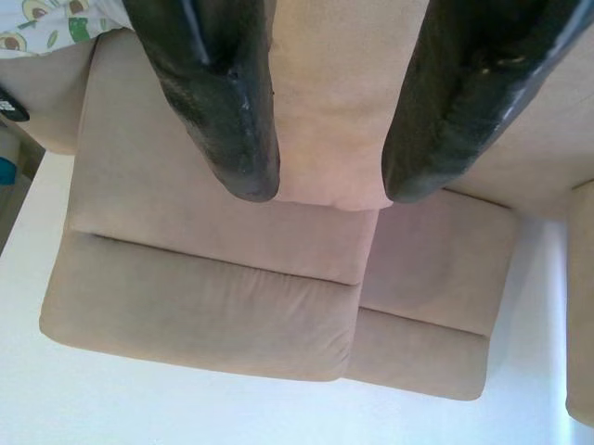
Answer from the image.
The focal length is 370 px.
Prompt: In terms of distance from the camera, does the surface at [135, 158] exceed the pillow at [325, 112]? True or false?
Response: true

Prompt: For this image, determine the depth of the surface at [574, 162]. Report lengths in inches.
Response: ~35.8 in

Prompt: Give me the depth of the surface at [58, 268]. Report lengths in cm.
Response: ~66.5 cm

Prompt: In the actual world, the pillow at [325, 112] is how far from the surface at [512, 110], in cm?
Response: ~43.2 cm

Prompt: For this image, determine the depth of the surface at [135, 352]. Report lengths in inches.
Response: ~26.4 in

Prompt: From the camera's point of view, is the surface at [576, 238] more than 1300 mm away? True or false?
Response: false

